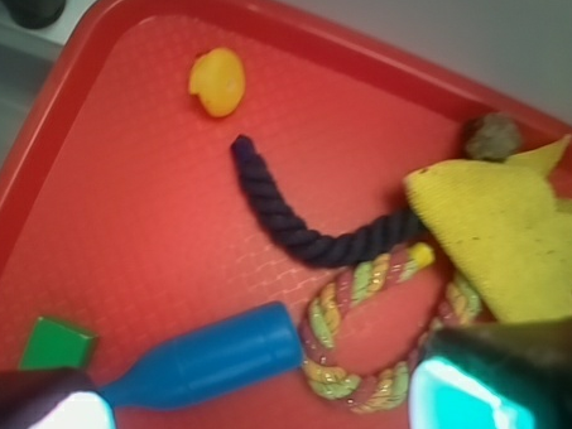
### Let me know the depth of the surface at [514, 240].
0.204 m

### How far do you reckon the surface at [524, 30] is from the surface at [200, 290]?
0.214 m

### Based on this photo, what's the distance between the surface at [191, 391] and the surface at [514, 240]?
0.170 m

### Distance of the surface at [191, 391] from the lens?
0.182 m

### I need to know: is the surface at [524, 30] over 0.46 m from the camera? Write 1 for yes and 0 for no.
0

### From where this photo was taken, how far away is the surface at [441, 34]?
0.233 m

